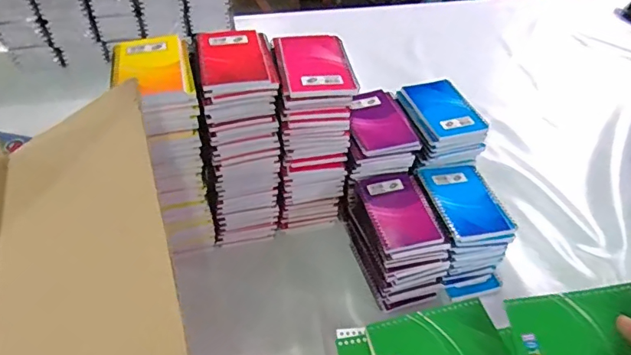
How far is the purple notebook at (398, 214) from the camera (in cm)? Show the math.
Edge pixels: (375, 176), (410, 252)
Actual span ~ 11.6 cm
Span in pixels = sqrt((410 - 375)**2 + (252 - 176)**2) = 84 px
Focal length ~ 490 px
Depth = focal length * actual span / span in pixels = 490 * 11.6 / 84 = 67.7 cm
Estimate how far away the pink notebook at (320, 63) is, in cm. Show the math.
Edge pixels: (278, 67), (351, 67)
Actual span ~ 9.5 cm
Span in pixels = 351 - 278 = 73 px
Depth = focal length * actual span / span in pixels = 490 * 9.5 / 73 = 63.8 cm
